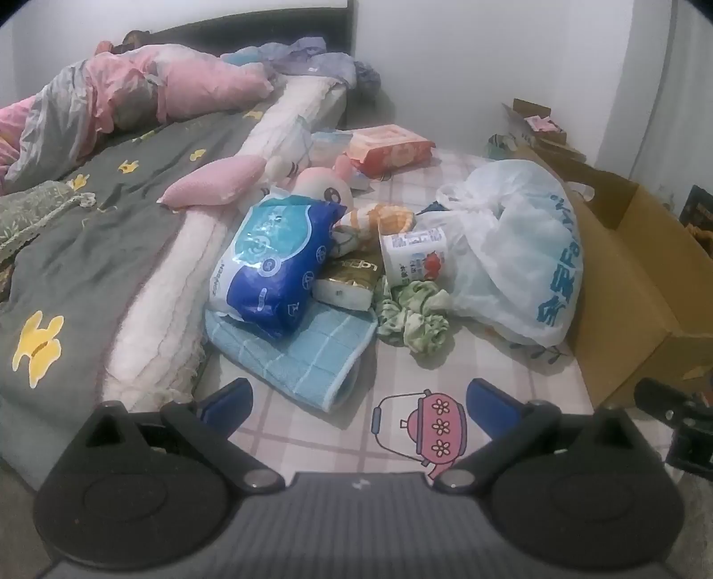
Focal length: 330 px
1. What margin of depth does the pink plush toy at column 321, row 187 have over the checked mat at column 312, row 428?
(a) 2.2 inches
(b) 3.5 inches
b
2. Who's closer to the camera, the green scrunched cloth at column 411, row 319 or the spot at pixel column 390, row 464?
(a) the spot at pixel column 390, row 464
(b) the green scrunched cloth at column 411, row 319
a
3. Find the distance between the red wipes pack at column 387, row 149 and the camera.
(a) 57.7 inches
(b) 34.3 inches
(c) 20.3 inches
c
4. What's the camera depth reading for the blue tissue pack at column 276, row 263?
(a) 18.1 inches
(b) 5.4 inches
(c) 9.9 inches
c
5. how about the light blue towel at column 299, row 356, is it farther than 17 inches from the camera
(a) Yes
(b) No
b
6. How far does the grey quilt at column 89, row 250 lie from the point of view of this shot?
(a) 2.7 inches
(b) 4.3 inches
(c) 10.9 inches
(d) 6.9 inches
c
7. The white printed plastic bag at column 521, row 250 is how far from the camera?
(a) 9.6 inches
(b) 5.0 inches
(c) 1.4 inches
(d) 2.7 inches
a
